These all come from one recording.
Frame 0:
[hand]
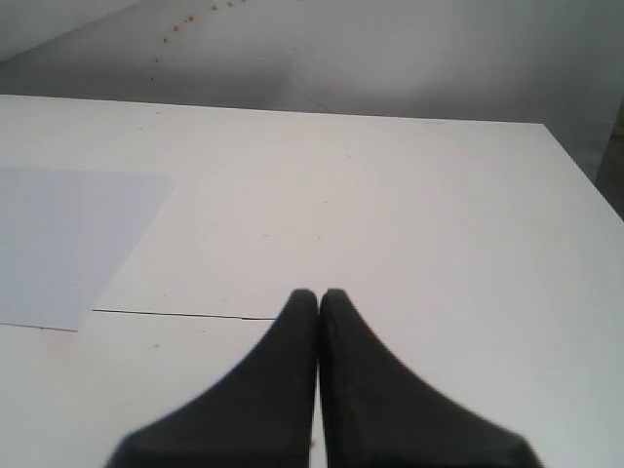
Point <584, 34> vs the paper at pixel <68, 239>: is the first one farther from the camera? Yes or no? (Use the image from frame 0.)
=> Yes
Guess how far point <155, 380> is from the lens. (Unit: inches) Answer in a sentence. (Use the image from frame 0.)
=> Its depth is about 12.0 inches.
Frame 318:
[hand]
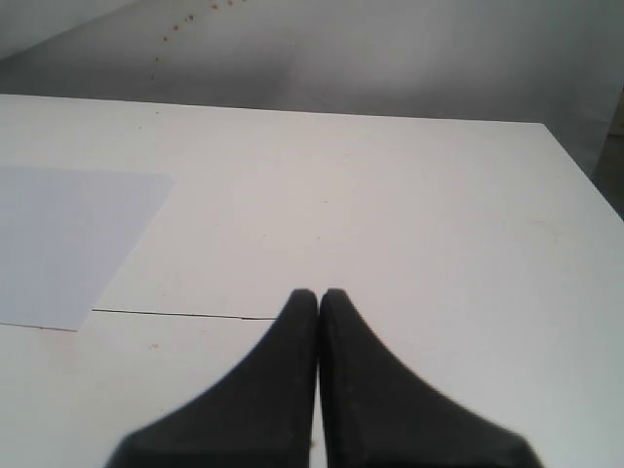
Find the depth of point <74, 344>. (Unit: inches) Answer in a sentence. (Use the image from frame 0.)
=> Its depth is about 12.8 inches.
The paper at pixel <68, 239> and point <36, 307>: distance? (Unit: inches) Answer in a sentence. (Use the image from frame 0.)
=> It comes to 3.2 inches.
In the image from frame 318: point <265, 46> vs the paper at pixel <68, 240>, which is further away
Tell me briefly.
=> Point <265, 46>, by depth.
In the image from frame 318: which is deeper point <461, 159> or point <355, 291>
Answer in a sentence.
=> I'd go with point <461, 159>.
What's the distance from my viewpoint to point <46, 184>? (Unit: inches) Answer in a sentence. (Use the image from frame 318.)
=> It's about 19.2 inches away.
